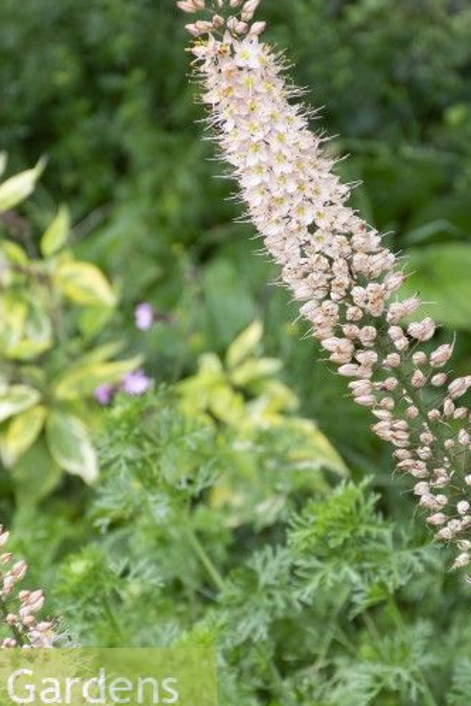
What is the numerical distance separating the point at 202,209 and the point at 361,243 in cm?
328

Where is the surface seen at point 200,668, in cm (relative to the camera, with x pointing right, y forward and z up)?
(-6, 253, -56)

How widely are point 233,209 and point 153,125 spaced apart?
0.44 m

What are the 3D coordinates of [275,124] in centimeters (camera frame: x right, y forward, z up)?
(6, 197, 31)

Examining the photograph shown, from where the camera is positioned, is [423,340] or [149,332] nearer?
[423,340]

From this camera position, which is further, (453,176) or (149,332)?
(453,176)

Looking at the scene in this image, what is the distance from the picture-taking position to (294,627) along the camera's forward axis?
3.33 metres

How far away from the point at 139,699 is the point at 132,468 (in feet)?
1.88

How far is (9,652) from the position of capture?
195 cm

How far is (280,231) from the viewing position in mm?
1974

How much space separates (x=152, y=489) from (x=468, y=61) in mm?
3982

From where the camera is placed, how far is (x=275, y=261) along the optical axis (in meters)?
2.08

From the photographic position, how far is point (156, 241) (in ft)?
16.5

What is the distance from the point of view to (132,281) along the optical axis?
193 inches

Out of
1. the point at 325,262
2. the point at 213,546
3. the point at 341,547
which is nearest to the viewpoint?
the point at 325,262

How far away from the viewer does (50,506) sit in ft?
14.4

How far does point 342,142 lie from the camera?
18.4ft

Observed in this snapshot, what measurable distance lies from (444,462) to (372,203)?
3.47 metres

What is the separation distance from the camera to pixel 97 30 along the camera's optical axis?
18.3 ft

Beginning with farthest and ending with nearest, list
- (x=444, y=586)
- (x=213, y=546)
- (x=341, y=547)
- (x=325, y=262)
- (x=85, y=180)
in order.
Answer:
(x=85, y=180)
(x=444, y=586)
(x=213, y=546)
(x=341, y=547)
(x=325, y=262)

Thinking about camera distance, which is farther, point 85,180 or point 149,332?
point 85,180

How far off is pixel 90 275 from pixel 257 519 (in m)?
1.14

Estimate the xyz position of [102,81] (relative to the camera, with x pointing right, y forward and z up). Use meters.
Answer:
(-0.51, 5.62, 1.05)
